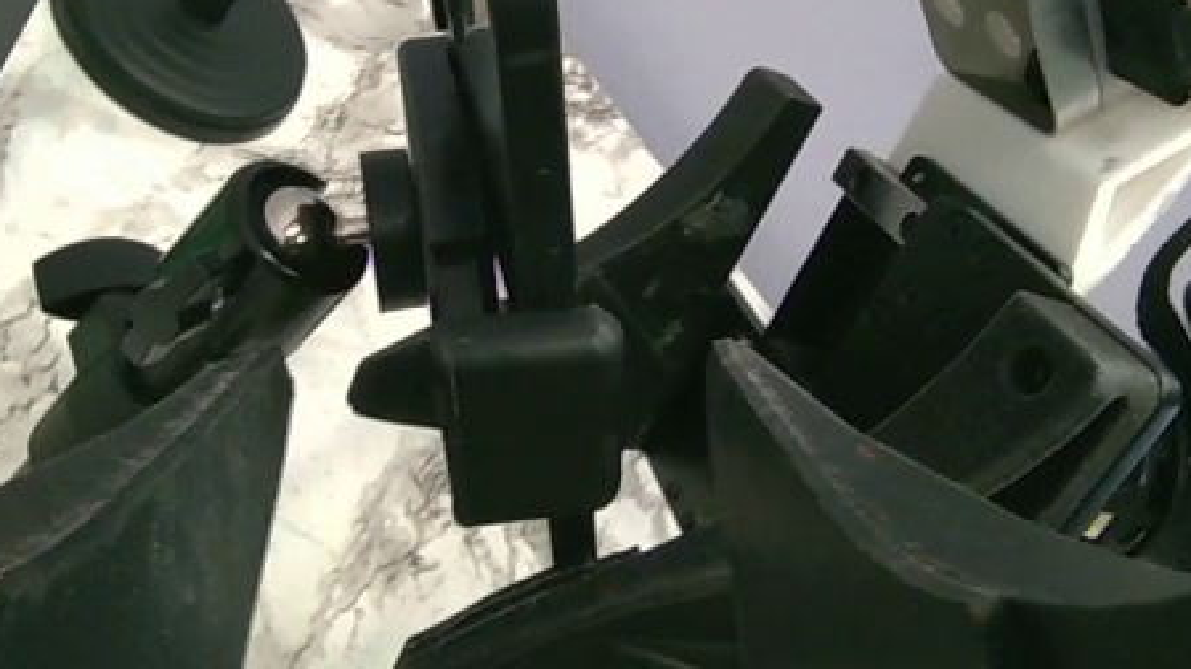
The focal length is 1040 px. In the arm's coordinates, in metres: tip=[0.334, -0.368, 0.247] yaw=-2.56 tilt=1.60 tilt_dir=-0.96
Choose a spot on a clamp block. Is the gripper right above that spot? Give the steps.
Clamp block: at (523, 383)
Where the gripper would land: (497, 367)
Offset right in the picture ≈ -0.005 m (measured in the arm's xy plane; from this camera angle, the point appears right of the landing spot)
Offset up in the picture ≈ -0.011 m
Picture right, in the arm's axes = (cos(yaw), sin(yaw)) = (cos(-2.56), sin(-2.56)) = (-0.836, -0.549)
Picture up, in the arm's axes = (-sin(yaw), cos(yaw)) = (0.549, -0.836)
Move = offset right * picture right + offset up * picture up = -0.005 * (-0.836, -0.549) + (-0.011) * (0.549, -0.836) = (-0.002, 0.012) m
Goal = tip + move = (0.334, -0.368) + (-0.002, 0.012) = (0.332, -0.356) m
Length of the move = sqrt((-0.002)^2 + 0.012^2) = 0.012 m
Lined up (within 0.02 m)? 0.012 < 0.02, so yes
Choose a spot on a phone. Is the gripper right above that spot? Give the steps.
Phone: at (484, 11)
Where the gripper would land: (497, 367)
Offset right in the picture ≈ -0.035 m
Offset up in the picture ≈ 0.010 m
Picture right, in the arm's axes = (cos(yaw), sin(yaw)) = (cos(-2.56), sin(-2.56)) = (-0.836, -0.549)
Picture up, in the arm's axes = (-sin(yaw), cos(yaw)) = (0.549, -0.836)
Move = offset right * picture right + offset up * picture up = -0.035 * (-0.836, -0.549) + 0.010 * (0.549, -0.836) = (0.035, 0.011) m
Goal = tip + move = (0.334, -0.368) + (0.035, 0.011) = (0.369, -0.357) m
Length of the move = sqrt(0.035^2 + 0.011^2) = 0.037 m
Lined up (within 0.02 m)? 0.037 >= 0.02, so no
